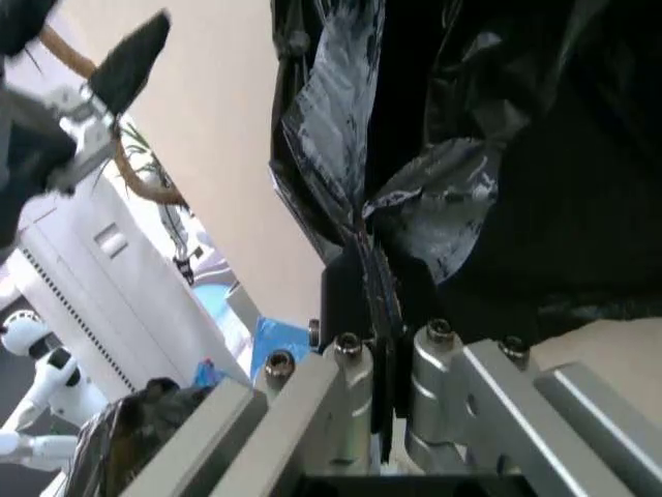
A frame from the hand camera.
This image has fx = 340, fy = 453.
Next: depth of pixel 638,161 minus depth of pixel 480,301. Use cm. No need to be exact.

-9

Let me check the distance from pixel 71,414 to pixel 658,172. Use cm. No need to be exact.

230

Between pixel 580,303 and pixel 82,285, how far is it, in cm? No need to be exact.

115

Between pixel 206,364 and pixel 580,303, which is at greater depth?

pixel 206,364

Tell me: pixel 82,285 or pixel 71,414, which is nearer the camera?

pixel 82,285

